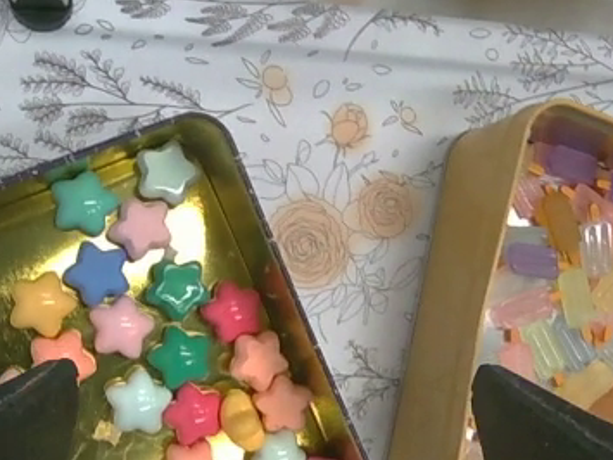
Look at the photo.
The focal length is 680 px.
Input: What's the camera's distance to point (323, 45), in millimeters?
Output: 303 millimeters.
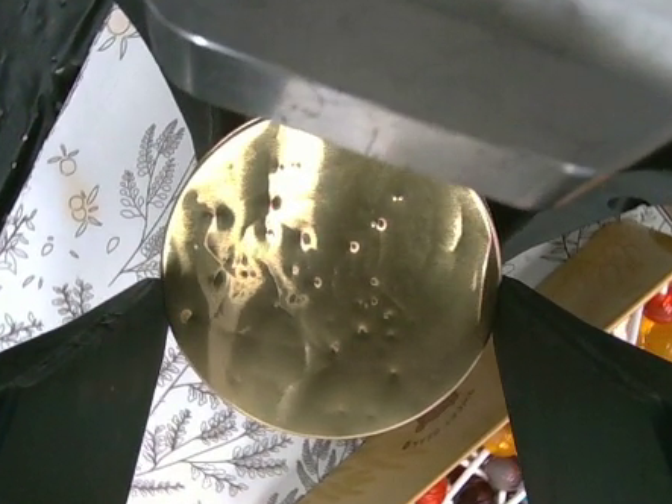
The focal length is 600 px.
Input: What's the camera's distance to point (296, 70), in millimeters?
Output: 41 millimeters.
